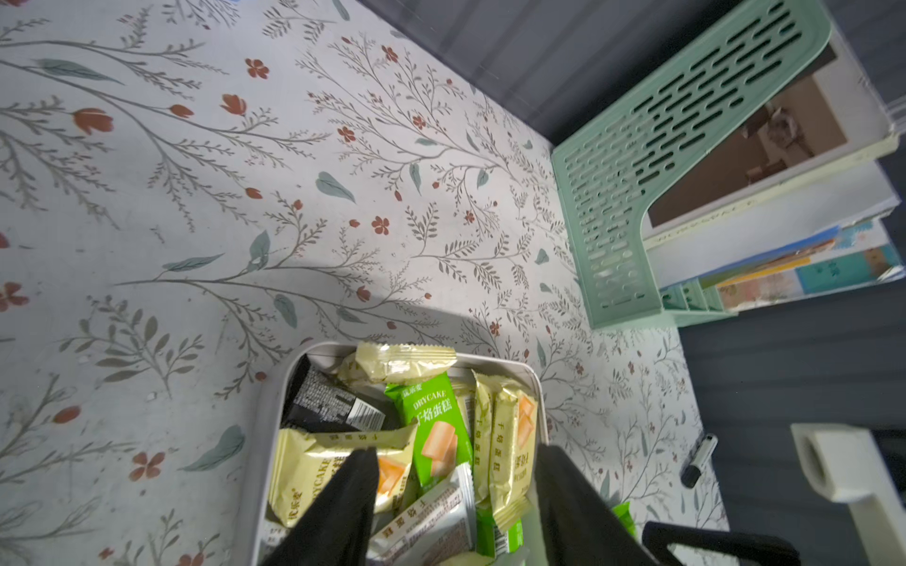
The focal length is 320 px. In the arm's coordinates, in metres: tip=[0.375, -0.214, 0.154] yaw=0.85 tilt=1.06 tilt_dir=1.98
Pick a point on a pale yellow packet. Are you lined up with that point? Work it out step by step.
Pale yellow packet: pixel (314, 466)
Spot straight below the gripper: (338, 454)
Gap right in the picture ≈ -0.010 m
Gap up in the picture ≈ -0.005 m
Picture right, in the arm's axes = (cos(yaw), sin(yaw)) = (cos(0.85), sin(0.85)) = (0.660, 0.751)
Picture up, in the arm's axes = (-sin(yaw), cos(yaw)) = (-0.751, 0.660)
Move = gap right * picture right + gap up * picture up = -0.010 * (0.660, 0.751) + (-0.005) * (-0.751, 0.660) = (-0.003, -0.011) m
Goal = tip + move = (0.375, -0.214) + (-0.003, -0.011) = (0.372, -0.225) m
Distance to move = sqrt((-0.003)^2 + (-0.011)^2) = 0.011 m
Lined up (within 0.02 m)? 0.011 < 0.02, so yes
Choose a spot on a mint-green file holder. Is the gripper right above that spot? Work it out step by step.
Mint-green file holder: pixel (608, 196)
Spot straight below the gripper: (338, 454)
Gap right in the picture ≈ 0.296 m
Gap up in the picture ≈ 0.278 m
Picture right, in the arm's axes = (cos(yaw), sin(yaw)) = (cos(0.85), sin(0.85)) = (0.660, 0.751)
Picture up, in the arm's axes = (-sin(yaw), cos(yaw)) = (-0.751, 0.660)
Move = gap right * picture right + gap up * picture up = 0.296 * (0.660, 0.751) + 0.278 * (-0.751, 0.660) = (-0.013, 0.406) m
Goal = tip + move = (0.375, -0.214) + (-0.013, 0.406) = (0.362, 0.192) m
Distance to move = sqrt((-0.013)^2 + 0.406^2) = 0.406 m
Lined up (within 0.02 m)? 0.406 >= 0.02, so no
